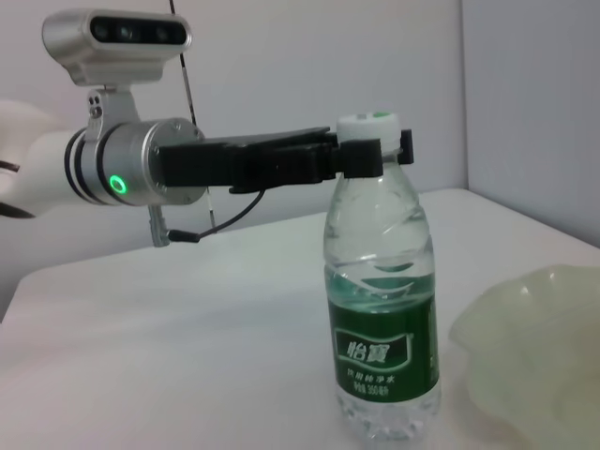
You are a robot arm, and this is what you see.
| the point at (368,307) depth estimate | 30.0 centimetres |
| farther target (the point at (581,310), the point at (52,304)) | The point at (52,304) |
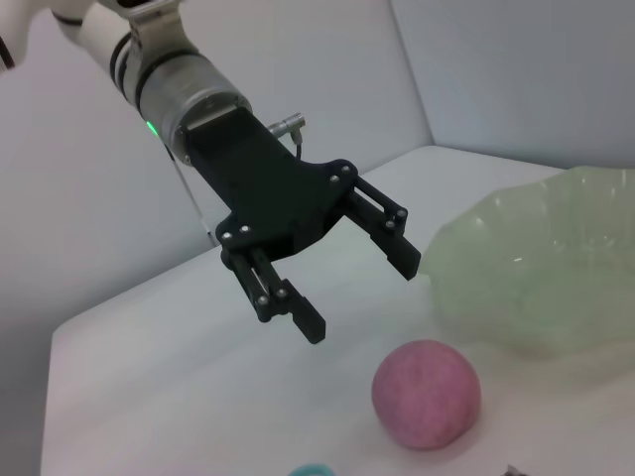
| the point at (275,78) depth estimate | 83.4 centimetres |
| farther target (the point at (16,129), the point at (298,340)) | The point at (16,129) |
